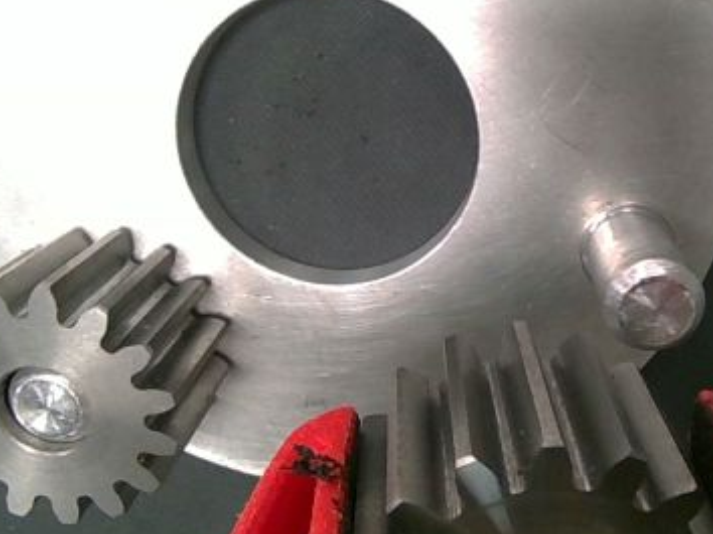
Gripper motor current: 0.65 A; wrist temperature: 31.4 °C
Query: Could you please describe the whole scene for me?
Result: A shiny metal plate with a large round hole lies on a dark surface. One gear sits on a pin at the left, while a bare peg stands at the right. Another gear is at the bottom, between the red fingers of the gripper.
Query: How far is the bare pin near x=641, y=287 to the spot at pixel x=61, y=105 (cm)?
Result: 9.7 cm
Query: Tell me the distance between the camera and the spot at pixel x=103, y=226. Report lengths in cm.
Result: 13.9 cm
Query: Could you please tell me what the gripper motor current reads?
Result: The gripper motor current reads 0.65 A.
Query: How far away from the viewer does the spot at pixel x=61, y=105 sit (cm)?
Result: 13.3 cm
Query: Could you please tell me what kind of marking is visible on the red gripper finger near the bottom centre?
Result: Dark, irregular smudges
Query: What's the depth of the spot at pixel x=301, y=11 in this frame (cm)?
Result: 12.6 cm
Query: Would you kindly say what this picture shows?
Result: It shows a close-up of a shiny metal plate with a round opening, two toothed gears, a bare metal peg and red gripper fingers.
